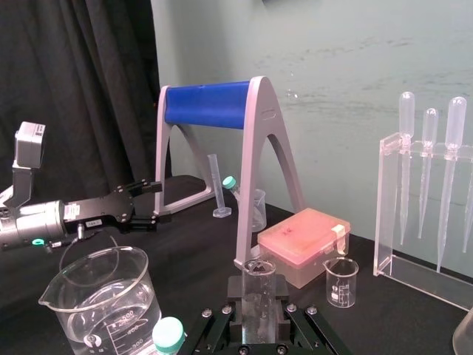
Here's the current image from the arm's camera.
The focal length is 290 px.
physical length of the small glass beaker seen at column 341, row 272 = 5.9 cm
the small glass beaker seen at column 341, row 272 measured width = 3.4 cm
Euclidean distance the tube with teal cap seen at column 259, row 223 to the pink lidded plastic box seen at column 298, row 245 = 16.0 cm
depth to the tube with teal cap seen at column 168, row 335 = 19.8 cm
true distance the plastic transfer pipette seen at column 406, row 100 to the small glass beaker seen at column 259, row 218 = 31.8 cm
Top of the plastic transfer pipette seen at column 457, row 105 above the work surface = 22.9 cm
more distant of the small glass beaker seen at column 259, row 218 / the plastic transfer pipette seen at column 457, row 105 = the small glass beaker
